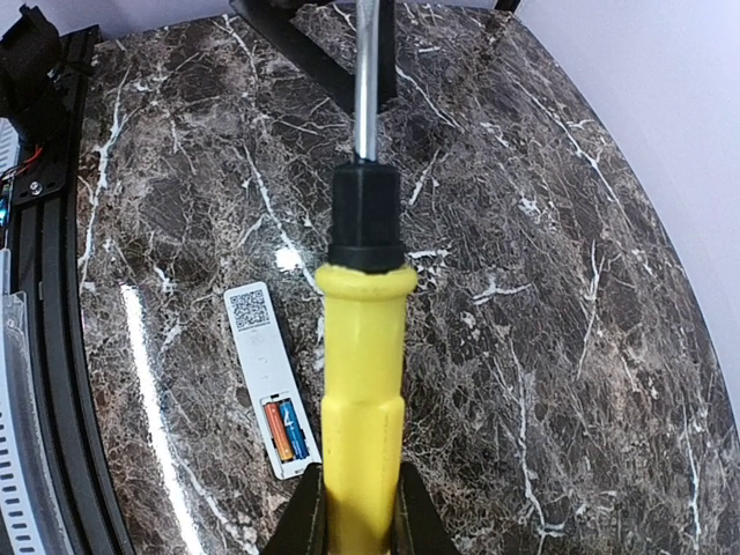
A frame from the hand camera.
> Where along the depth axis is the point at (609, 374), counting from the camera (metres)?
Roughly 0.352 metres from the viewpoint.
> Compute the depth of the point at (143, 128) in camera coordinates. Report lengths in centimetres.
Around 35.9 centimetres.
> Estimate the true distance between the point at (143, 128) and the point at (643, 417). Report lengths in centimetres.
It comes to 62.6 centimetres.
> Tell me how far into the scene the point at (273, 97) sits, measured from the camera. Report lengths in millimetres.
Approximately 401 millimetres.
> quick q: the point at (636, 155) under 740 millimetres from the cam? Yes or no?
Yes.
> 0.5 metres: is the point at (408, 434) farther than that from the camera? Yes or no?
No.
